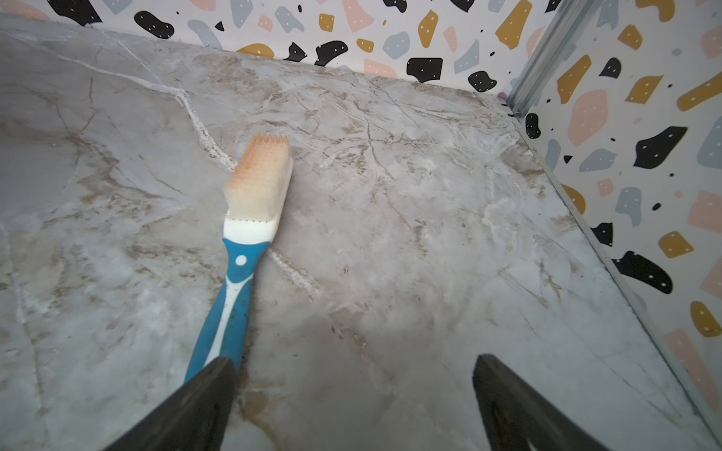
[INFO] gripper-frame vertical shift to the brush: Up by 3.5 cm
[INFO] left/right shift for the brush: Left by 6.5 cm
